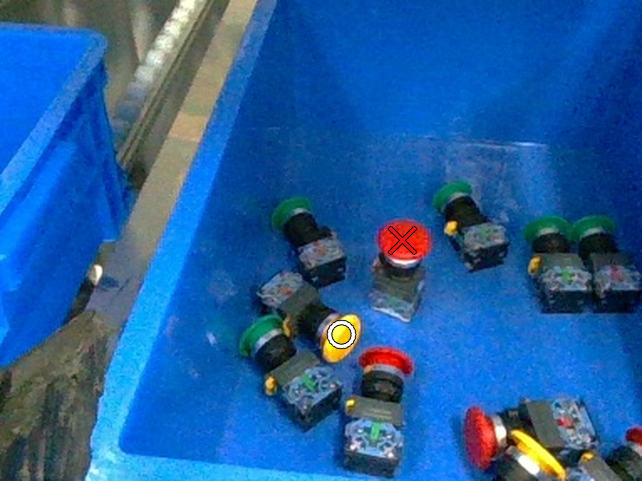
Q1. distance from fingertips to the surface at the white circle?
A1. Around 0.377 meters

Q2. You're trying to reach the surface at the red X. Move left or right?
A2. Right

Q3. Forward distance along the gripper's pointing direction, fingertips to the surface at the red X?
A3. Around 0.355 meters

